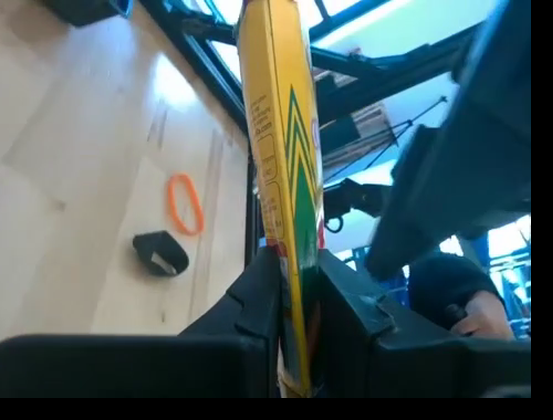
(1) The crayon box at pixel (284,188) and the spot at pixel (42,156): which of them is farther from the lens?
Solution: The spot at pixel (42,156) is further away.
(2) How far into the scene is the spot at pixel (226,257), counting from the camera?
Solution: The camera is 415 millimeters from the spot at pixel (226,257).
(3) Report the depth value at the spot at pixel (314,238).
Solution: 90 millimeters, roughly.
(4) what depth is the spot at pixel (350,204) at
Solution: Approximately 730 millimeters.
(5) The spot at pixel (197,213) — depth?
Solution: The depth is 389 millimeters.
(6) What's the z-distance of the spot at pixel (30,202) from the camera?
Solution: I'd estimate 225 millimeters.
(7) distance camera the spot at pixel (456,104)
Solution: Estimated at 94 millimeters.
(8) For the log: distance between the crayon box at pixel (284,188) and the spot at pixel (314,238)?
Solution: Around 15 millimeters, point to point.
